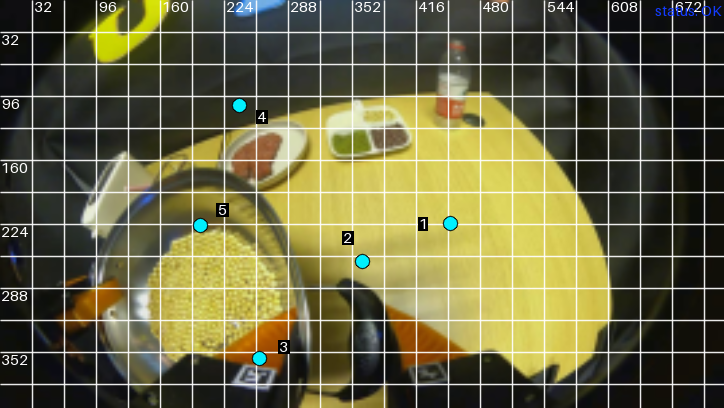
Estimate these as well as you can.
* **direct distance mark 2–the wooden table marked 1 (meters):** 0.145
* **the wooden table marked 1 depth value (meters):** 0.327
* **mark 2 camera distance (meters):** 0.312
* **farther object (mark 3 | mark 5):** mark 5
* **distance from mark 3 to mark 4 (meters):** 0.619
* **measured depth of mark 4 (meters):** 0.486
